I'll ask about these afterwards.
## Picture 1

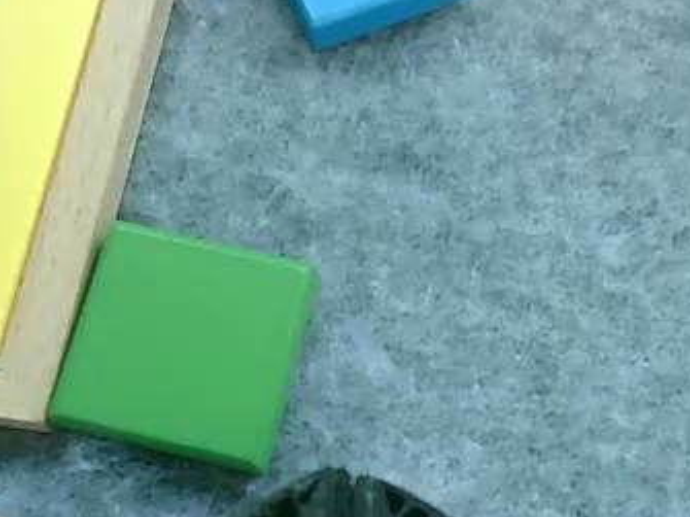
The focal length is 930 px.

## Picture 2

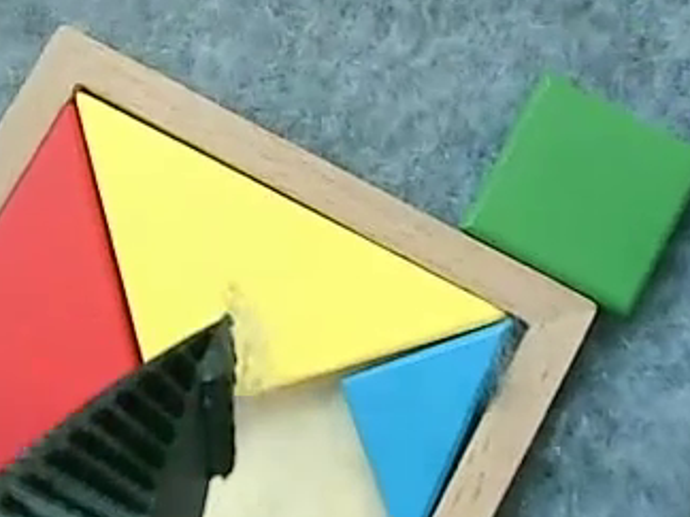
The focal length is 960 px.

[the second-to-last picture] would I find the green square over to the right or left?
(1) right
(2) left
2
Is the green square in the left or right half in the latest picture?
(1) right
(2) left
1
